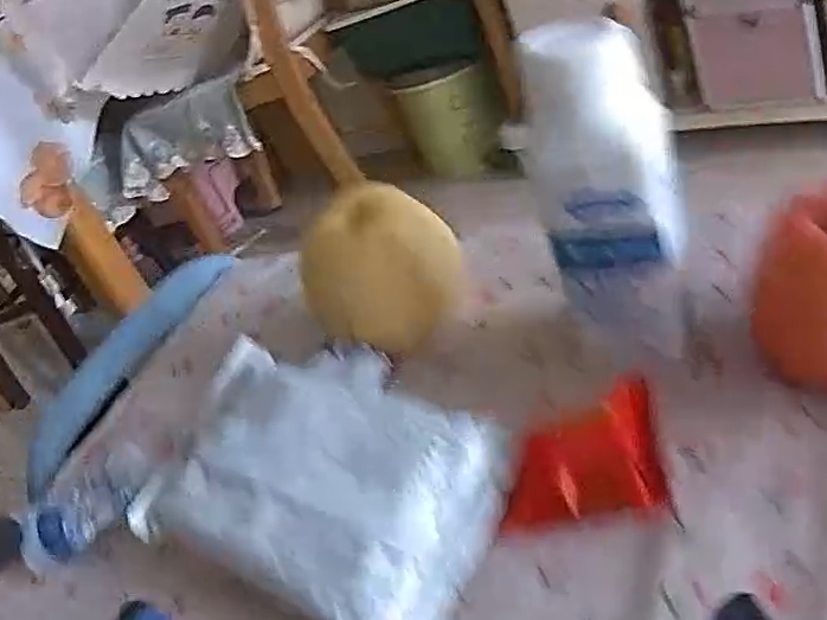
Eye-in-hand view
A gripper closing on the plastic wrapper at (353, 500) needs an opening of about 9cm.
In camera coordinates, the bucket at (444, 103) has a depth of 138cm.
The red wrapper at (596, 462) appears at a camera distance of 24cm.
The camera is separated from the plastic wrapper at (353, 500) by 25cm.
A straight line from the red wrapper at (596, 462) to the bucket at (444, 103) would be 131cm long.
